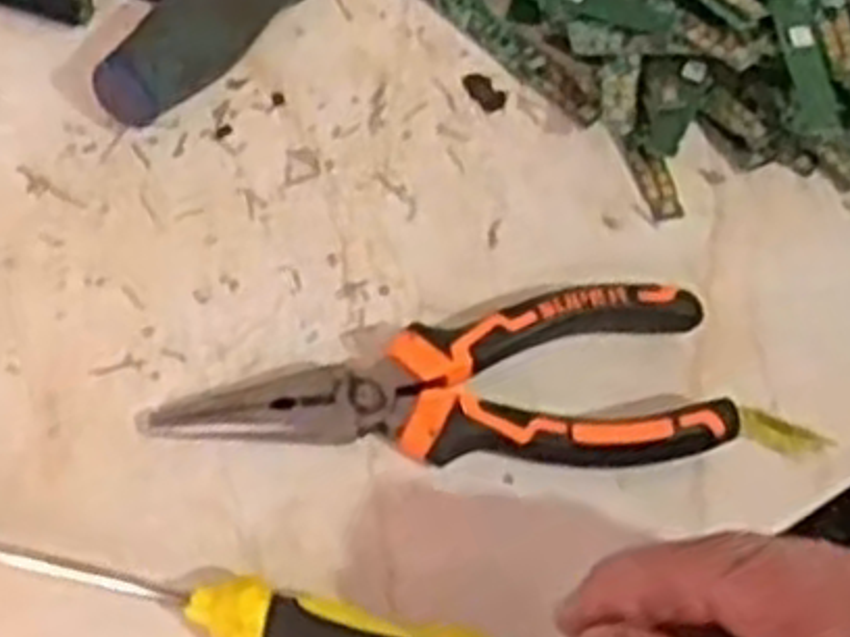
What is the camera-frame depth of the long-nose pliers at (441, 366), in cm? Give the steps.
Opposite edges: (142, 419), (740, 430)
True size across the view ≈ 16.7 cm
Size in pixels = √((740 − 142)² + (430 − 419)²) = 598 px
Focal length ≈ 1380 px
Distance from the camera = focal length × true size / size in pixels = 1380 × 16.7 / 598 = 38.5 cm
